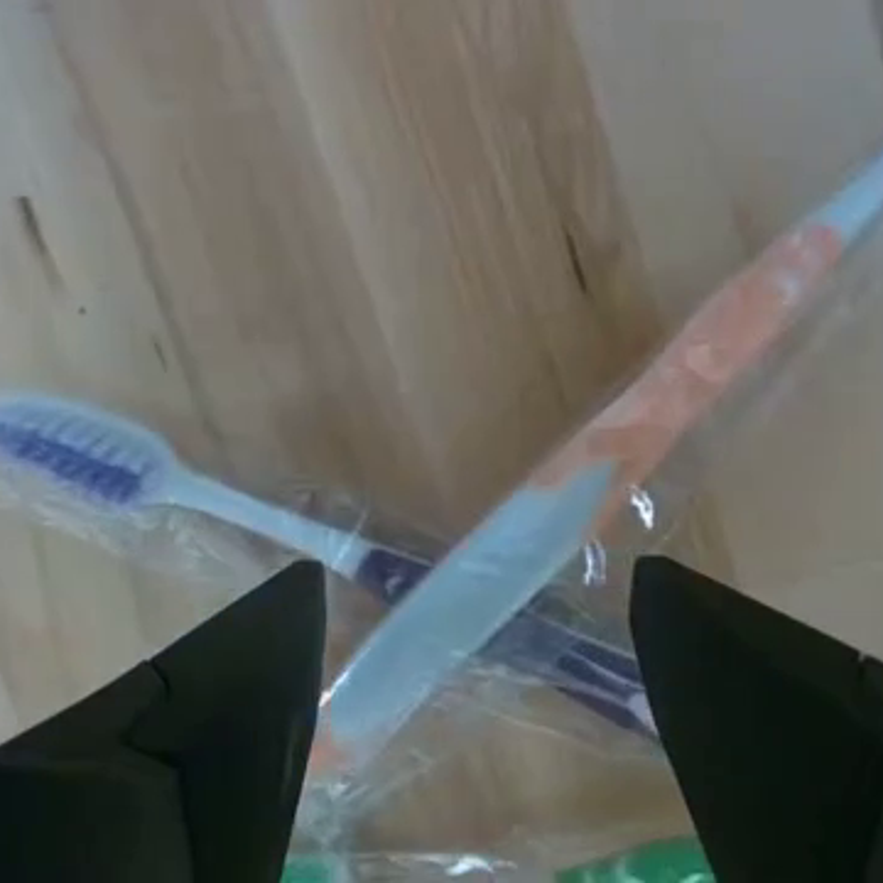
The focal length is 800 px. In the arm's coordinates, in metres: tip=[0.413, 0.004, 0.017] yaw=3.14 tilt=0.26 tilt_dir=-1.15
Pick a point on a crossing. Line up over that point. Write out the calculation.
Crossing: pixel (469, 577)
Spot straight below the gripper: (489, 563)
Offset right in the picture ≈ -0.003 m
Offset up in the picture ≈ -0.002 m
Picture right, in the arm's axes = (cos(yaw), sin(yaw)) = (cos(3.14), sin(3.14)) = (-1.000, 0.002)
Picture up, in the arm's axes = (-sin(yaw), cos(yaw)) = (-0.002, -1.000)
Move = offset right · picture right + offset up · picture up = -0.003 · (-1.000, 0.002) + (-0.002) · (-0.002, -1.000) = (0.003, 0.002) m
New position = tip + move = (0.413, 0.004) + (0.003, 0.002) = (0.416, 0.006) m
Distance to move = √(0.003² + 0.002²) = 0.004 m
Lined up before the move (within 0.02 m)? 0.004 < 0.02, so yes
